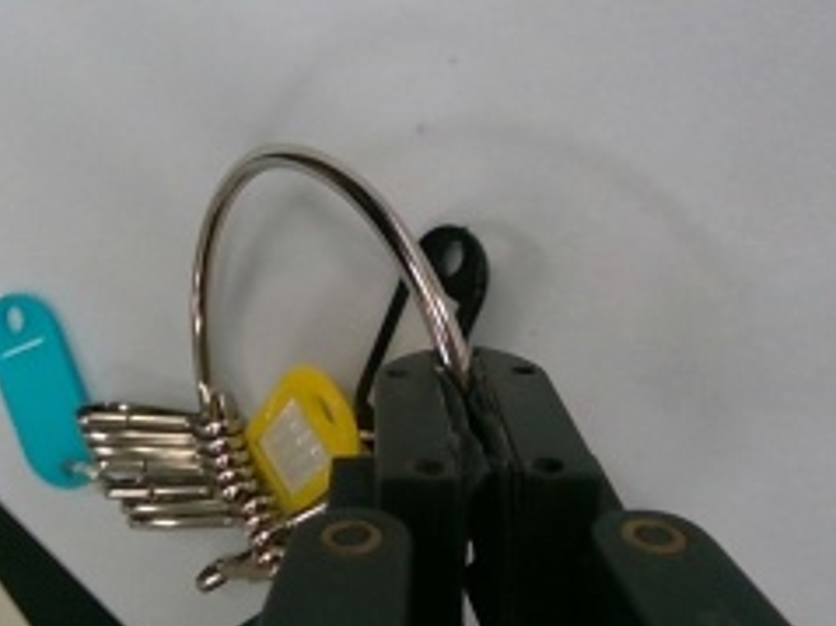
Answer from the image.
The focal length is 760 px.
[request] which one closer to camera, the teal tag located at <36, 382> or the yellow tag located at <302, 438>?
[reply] The yellow tag is nearer.
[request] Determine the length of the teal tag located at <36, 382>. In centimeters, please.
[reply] Looks like 5 centimeters.
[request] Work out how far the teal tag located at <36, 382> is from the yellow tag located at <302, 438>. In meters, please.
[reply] About 0.07 meters, straight-line.
